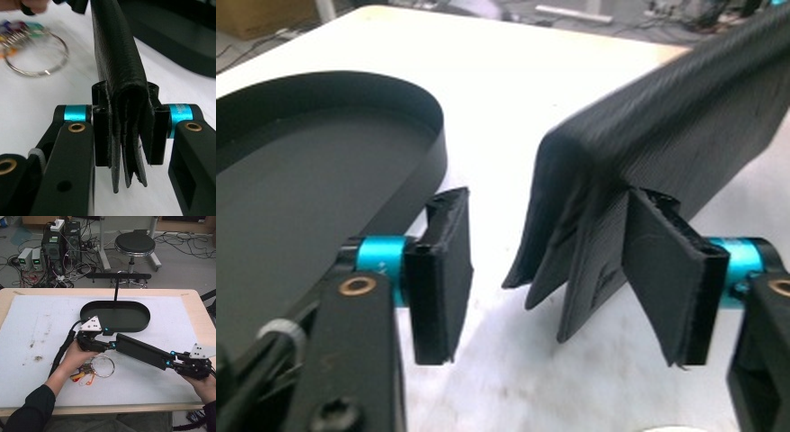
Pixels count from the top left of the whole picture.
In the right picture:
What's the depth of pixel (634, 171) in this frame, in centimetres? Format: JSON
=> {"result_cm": 10.7}
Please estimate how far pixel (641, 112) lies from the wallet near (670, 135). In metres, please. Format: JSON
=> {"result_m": 0.018}
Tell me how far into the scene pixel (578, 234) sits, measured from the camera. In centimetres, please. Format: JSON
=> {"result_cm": 10.8}
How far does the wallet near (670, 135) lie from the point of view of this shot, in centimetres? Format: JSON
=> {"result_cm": 11.2}
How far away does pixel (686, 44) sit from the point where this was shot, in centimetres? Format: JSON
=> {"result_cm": 219.8}
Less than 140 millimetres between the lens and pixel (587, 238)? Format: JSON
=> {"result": true}
